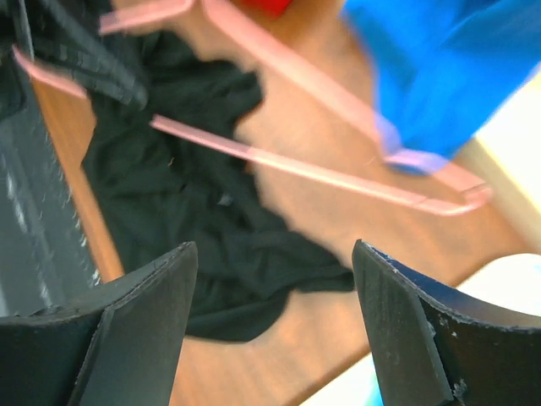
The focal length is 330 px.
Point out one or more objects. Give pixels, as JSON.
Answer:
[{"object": "hanger", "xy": [287, 165]}]

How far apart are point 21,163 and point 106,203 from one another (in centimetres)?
14.2

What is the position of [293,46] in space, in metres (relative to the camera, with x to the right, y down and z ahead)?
(0.020, -0.200, 0.408)

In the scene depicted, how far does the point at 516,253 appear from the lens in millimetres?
334

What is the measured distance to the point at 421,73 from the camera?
0.324 meters

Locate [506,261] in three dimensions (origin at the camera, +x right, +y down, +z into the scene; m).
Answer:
(0.224, 0.052, 0.321)

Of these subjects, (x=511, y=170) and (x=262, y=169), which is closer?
(x=511, y=170)

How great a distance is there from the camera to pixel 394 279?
96 mm

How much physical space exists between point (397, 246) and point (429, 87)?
16.0 centimetres

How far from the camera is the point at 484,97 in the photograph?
1.007 feet

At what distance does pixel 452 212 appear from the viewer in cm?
34.9

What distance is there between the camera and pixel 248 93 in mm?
391

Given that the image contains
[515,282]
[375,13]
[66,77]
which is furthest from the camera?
[375,13]

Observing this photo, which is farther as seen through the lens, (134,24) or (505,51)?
(134,24)

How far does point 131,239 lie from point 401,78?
34.2cm

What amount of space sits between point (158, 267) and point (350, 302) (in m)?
0.273

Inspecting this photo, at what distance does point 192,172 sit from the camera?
1.149 feet

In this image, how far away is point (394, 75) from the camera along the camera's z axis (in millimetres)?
361
